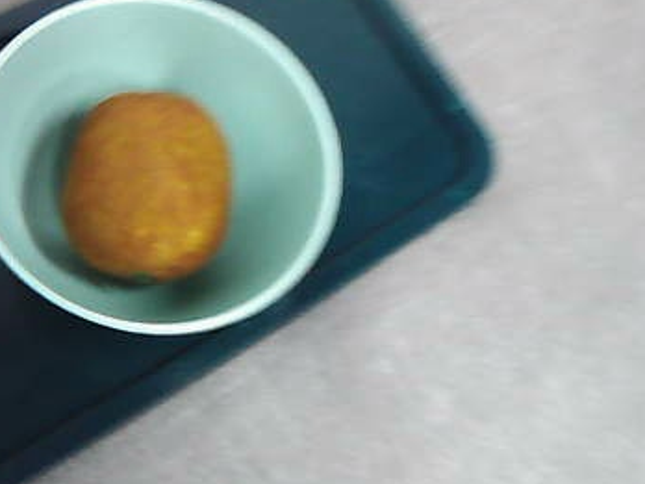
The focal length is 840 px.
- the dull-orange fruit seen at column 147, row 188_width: 5.8 cm
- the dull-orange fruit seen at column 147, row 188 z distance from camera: 29.0 cm
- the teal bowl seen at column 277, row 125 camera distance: 31.7 cm
